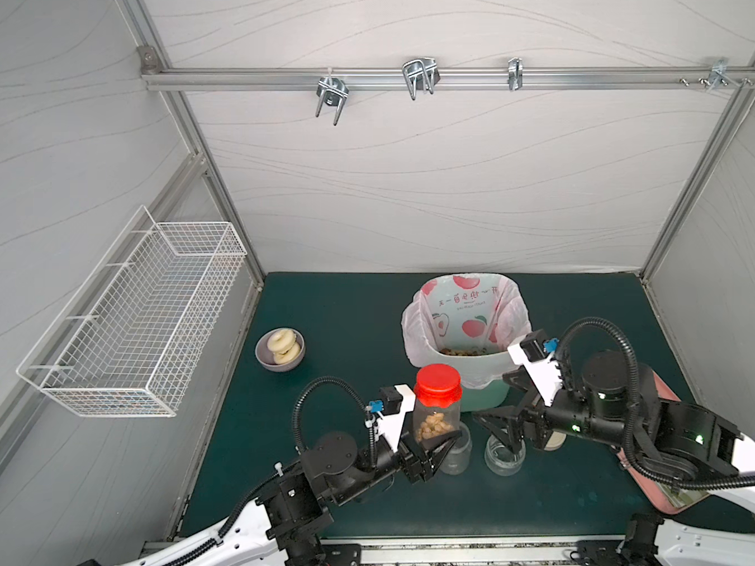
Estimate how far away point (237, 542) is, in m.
0.503
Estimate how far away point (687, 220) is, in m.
1.099
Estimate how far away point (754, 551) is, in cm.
53.7
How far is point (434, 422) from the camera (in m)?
0.678
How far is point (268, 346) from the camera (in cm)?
99.1
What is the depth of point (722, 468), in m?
0.422
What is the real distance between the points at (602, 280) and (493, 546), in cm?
81.5
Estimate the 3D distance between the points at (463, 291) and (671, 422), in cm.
51.0
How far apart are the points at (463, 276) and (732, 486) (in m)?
0.589
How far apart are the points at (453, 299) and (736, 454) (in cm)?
58.0
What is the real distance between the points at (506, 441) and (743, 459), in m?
0.258
